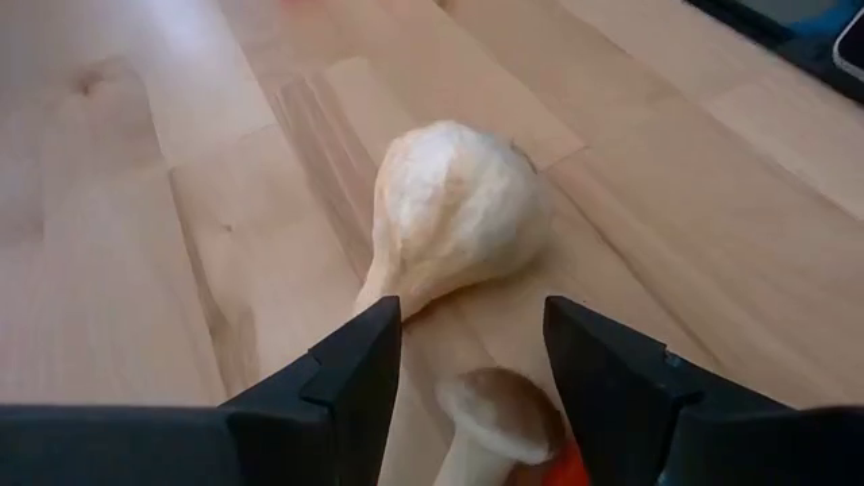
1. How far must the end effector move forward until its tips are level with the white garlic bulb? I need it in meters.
approximately 0.010 metres
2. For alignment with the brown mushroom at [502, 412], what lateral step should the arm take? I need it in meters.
right: 0.006 metres
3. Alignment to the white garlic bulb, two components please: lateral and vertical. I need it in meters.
left: 0.004 metres, then up: 0.023 metres
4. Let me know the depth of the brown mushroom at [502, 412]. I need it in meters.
approximately 0.104 metres
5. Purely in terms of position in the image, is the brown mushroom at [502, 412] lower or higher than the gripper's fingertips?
lower
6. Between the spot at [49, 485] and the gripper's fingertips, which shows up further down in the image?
the spot at [49, 485]
